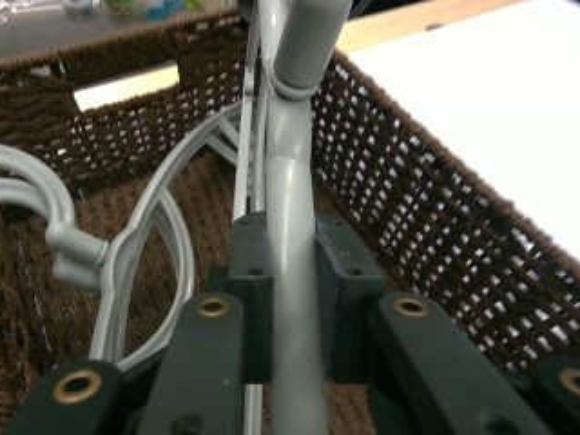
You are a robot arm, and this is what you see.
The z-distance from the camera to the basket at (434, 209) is 25cm.
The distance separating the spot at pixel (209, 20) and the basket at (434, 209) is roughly 21cm.
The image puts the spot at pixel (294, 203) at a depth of 11cm.
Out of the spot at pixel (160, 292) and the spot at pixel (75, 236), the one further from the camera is the spot at pixel (160, 292).
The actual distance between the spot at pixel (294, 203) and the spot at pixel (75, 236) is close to 12cm.
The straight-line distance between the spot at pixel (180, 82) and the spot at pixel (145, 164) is 8cm.
